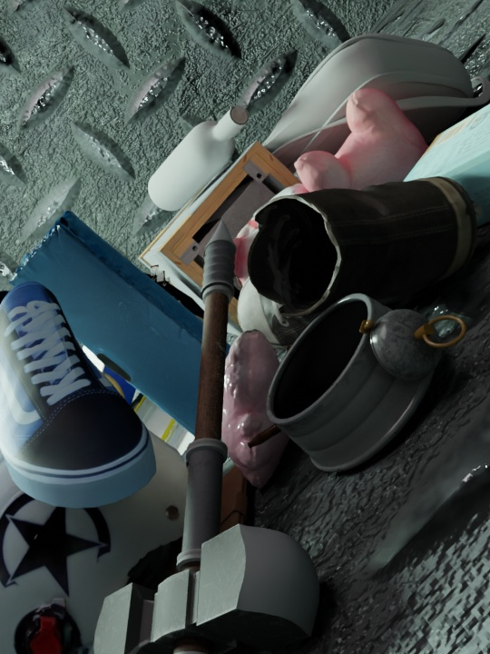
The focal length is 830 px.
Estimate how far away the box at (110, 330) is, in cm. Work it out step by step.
Edges: (19, 265), (196, 410)
Real size ≈ 19.6 cm
Apparent size = √((196 − 19)² + (410 − 265)²) = 229 px
Depth = focal length × real size ÷ apparent size = 830 × 19.6 ÷ 229 = 71.0 cm
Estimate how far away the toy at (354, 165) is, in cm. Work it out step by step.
Edges: (392, 99), (239, 280)
Real size ≈ 21.0 cm
Apparent size = √((392 − 239)² + (280 − 99)²) = 237 px
Depth = focal length × real size ÷ apparent size = 830 × 21.0 ÷ 237 = 73.5 cm
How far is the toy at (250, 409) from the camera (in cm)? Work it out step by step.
Edges: (241, 333), (261, 487)
Real size ≈ 10.6 cm
Apparent size = √((261 − 241)² + (487 − 333)²) = 155 px
Depth = focal length × real size ÷ apparent size = 830 × 10.6 ÷ 155 = 56.8 cm
